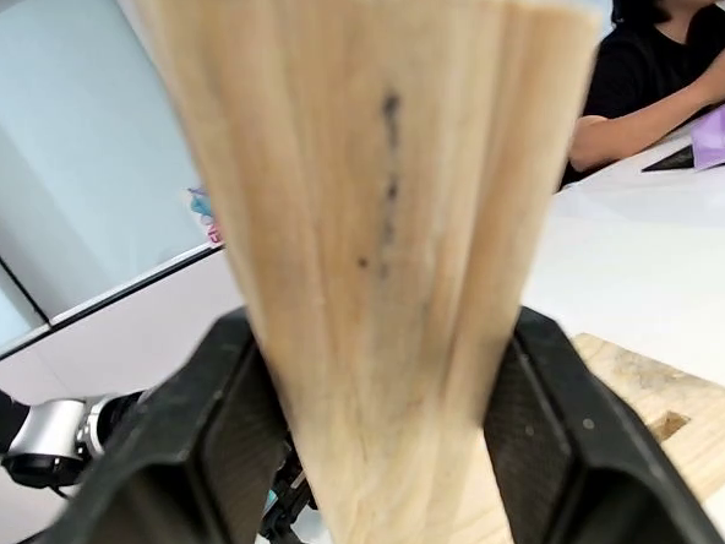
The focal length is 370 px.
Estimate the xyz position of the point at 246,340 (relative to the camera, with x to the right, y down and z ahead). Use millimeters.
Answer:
(-21, 12, 67)

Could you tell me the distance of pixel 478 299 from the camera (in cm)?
6.0

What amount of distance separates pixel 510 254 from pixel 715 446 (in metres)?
0.217

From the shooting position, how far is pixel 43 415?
1.080 feet

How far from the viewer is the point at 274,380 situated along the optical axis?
0.069 m

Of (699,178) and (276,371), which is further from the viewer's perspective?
(699,178)

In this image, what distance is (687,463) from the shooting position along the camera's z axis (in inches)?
6.95

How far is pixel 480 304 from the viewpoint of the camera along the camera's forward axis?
60 millimetres

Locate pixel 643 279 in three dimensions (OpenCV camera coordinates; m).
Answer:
(0.293, 0.008, 0.380)

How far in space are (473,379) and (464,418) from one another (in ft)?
0.040

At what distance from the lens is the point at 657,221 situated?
483 millimetres

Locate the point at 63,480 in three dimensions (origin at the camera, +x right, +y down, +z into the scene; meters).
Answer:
(-0.259, 0.181, 0.317)

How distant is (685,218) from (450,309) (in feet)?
1.833

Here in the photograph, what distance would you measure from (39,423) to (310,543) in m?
0.261

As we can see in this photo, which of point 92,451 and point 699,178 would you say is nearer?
point 92,451

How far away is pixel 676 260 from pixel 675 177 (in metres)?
0.305

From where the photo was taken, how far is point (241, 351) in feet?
0.212

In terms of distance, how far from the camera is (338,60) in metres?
0.045

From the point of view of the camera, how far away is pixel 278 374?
0.222ft

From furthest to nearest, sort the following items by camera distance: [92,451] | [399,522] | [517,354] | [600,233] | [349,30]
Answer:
1. [600,233]
2. [92,451]
3. [399,522]
4. [517,354]
5. [349,30]

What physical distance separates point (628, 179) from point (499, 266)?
81.2 cm

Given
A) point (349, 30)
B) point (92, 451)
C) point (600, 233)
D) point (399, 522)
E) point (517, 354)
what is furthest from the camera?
point (600, 233)
